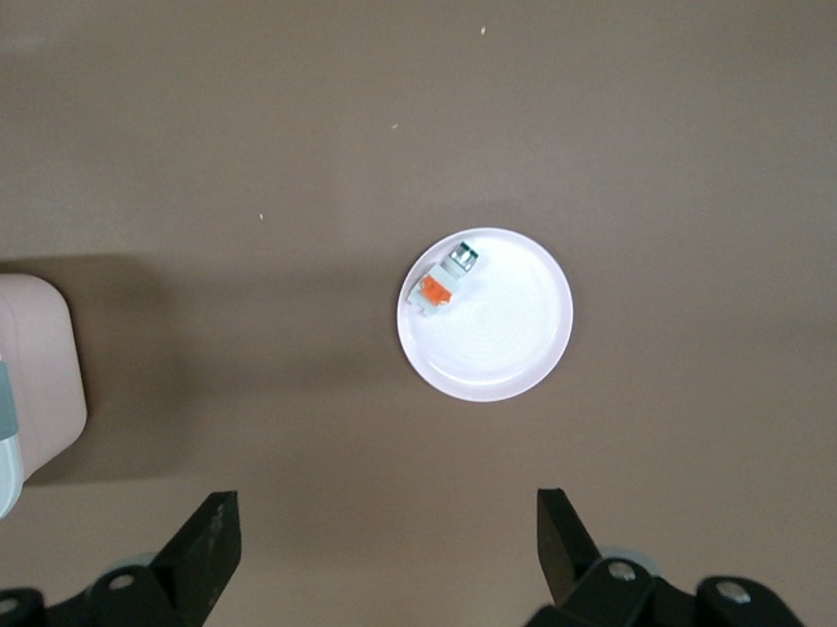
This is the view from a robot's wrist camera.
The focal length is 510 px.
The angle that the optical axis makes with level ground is 81°.
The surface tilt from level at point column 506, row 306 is 1°.
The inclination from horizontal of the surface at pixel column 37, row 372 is 76°.
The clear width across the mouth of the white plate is 18 cm.
